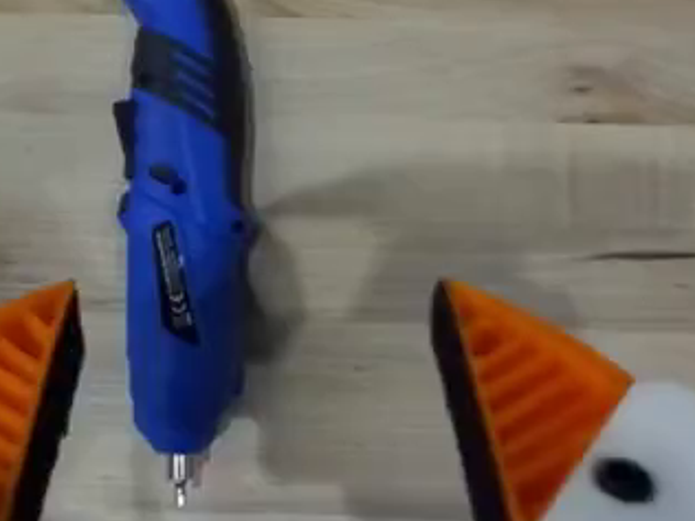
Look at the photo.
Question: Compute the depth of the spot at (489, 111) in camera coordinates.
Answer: 0.373 metres

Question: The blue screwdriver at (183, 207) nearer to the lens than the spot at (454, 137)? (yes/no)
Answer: yes

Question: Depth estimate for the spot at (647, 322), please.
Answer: 0.379 metres

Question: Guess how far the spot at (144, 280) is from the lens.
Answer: 0.320 metres

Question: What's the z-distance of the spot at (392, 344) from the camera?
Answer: 0.369 metres

